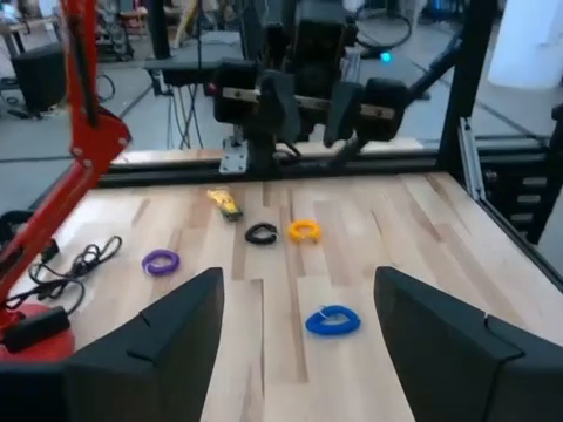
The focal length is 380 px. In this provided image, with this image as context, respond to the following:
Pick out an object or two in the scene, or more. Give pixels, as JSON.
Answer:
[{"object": "black ring", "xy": [260, 235]}]

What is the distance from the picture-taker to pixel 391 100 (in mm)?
375

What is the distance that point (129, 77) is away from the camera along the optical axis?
16.536 ft

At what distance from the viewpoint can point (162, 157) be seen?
0.84 m

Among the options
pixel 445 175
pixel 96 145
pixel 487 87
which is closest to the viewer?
pixel 96 145

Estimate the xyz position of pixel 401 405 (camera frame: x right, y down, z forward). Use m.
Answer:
(0.110, 0.179, 0.351)

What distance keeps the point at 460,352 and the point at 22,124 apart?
499.1 cm

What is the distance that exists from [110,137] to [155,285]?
0.23 meters

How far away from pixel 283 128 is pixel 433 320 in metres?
0.27

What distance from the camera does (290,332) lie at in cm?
42.5

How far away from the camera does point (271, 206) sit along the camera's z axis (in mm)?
659

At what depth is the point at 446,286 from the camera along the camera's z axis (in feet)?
1.58

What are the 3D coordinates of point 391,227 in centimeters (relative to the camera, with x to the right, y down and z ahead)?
(17.0, 2.7, 59.8)

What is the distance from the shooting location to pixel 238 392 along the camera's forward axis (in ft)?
1.20

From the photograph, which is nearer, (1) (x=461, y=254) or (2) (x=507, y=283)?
(2) (x=507, y=283)

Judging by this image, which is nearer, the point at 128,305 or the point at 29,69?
the point at 128,305

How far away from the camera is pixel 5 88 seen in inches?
164.26

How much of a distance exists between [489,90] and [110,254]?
15.117ft
